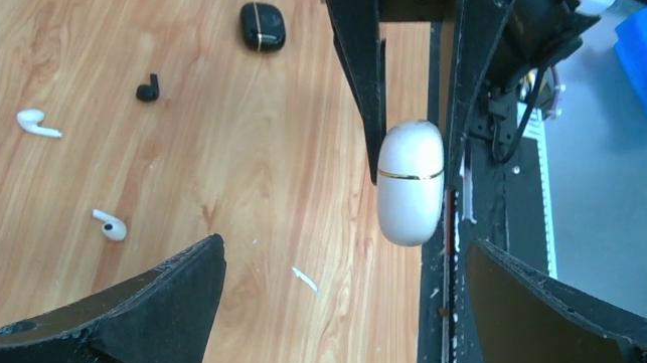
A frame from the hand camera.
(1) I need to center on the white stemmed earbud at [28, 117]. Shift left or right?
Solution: left
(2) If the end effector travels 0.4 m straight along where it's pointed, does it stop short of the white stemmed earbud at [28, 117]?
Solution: No.
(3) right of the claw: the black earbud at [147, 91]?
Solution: No.
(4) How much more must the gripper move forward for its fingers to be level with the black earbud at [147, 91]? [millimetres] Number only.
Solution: 226
